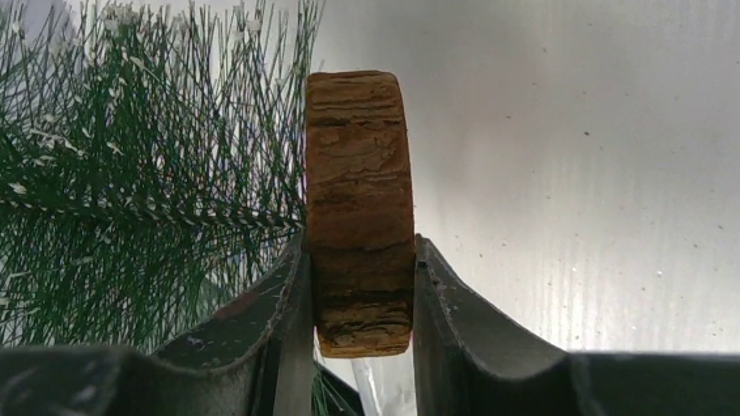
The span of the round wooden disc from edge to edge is 2.5 cm.
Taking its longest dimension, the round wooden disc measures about 7.7 cm.
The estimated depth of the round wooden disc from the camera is 12.2 cm.
